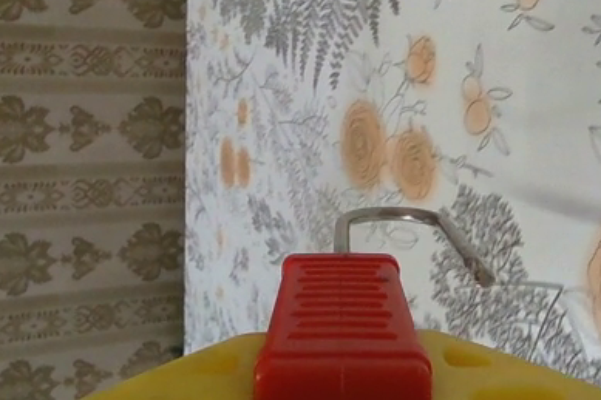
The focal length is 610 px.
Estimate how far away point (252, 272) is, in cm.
41.6
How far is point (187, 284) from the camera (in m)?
0.603
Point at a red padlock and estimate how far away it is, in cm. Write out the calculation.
Location: (343, 340)
Edge pixels: (255, 377), (431, 377)
Size in the image = 431 − 255 = 176 px
True size ≈ 2.0 cm
Distance from the camera = focal length × true size ÷ size in the image = 610 × 2.0 ÷ 176 = 6.9 cm
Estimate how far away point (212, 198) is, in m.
0.508
